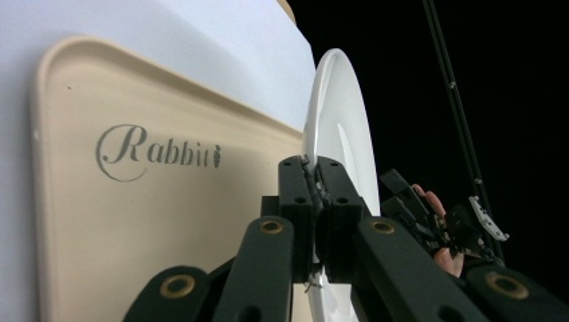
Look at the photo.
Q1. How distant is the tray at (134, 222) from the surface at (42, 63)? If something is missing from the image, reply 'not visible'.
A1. 0.083 m

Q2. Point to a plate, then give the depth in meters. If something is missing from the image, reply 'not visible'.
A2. (342, 121), 0.238 m

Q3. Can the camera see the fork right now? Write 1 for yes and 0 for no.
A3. 0

